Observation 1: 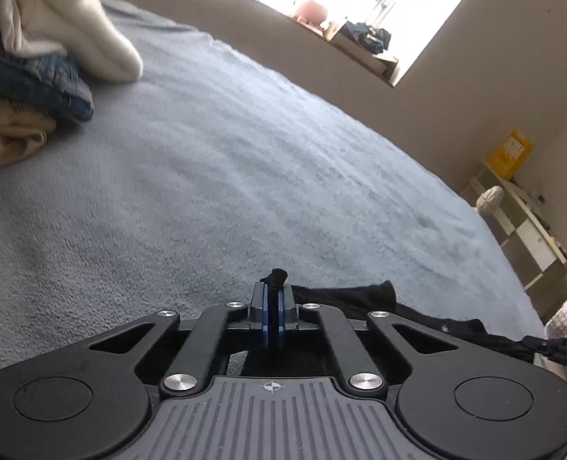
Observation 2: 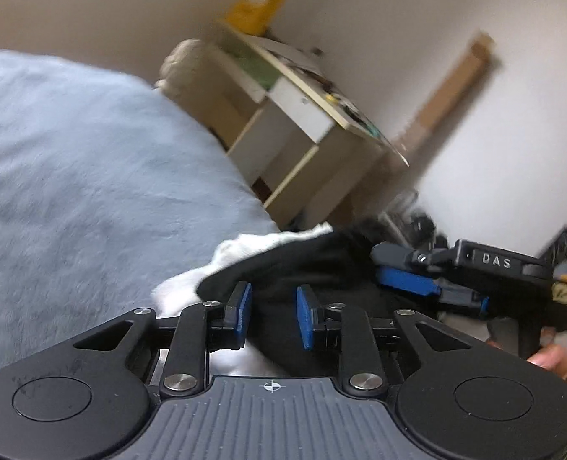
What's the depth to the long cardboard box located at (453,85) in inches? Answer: 39.5
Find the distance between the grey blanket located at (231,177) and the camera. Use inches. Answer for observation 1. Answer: 10.9
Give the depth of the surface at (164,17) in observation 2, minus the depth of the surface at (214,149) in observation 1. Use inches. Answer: 24.6
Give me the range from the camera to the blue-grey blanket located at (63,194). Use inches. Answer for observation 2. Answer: 10.8
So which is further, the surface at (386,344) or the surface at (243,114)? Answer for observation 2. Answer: surface at (243,114)
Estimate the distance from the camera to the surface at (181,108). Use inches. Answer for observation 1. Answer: 12.5
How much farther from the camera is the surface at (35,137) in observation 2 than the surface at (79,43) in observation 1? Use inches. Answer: 3.9
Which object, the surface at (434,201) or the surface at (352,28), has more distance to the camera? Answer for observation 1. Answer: surface at (352,28)
